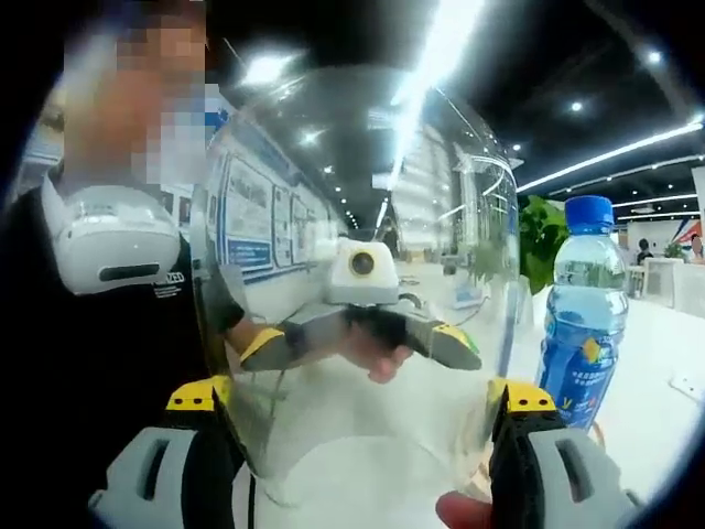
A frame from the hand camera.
What depth would a depth sensor at the camera report for the surface at (521, 120)? In feet, please. 6.8 feet
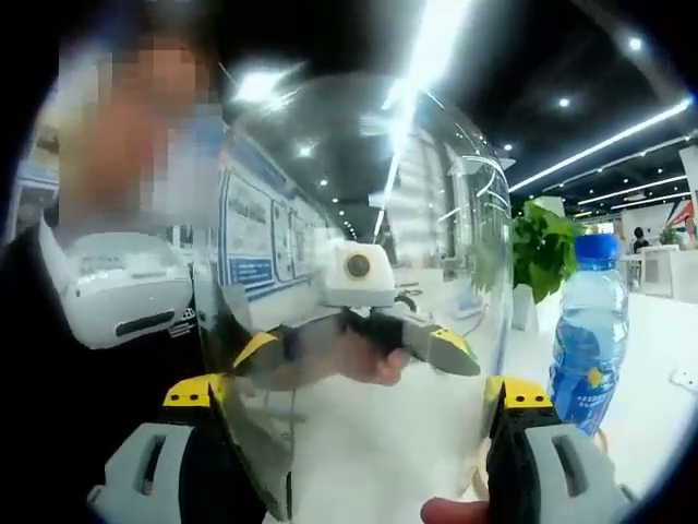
What depth would a depth sensor at the camera report for the surface at (501, 121)? In feet, please. 7.3 feet
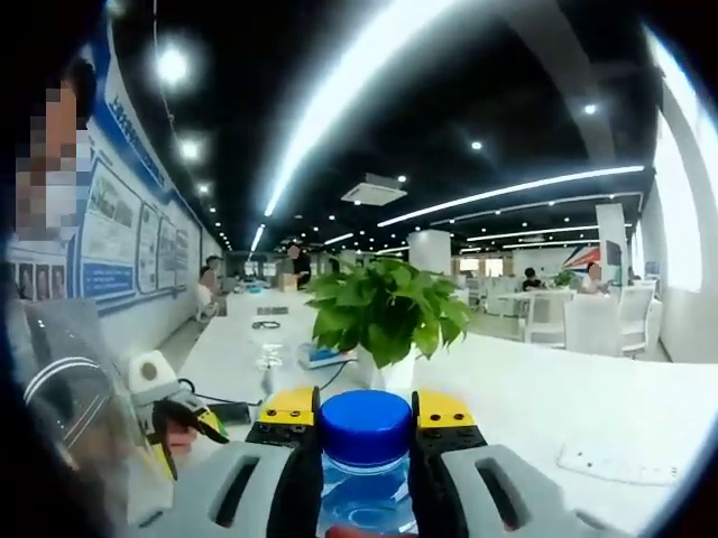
What depth would a depth sensor at the camera report for the surface at (218, 185)? In feet, please. 11.3 feet
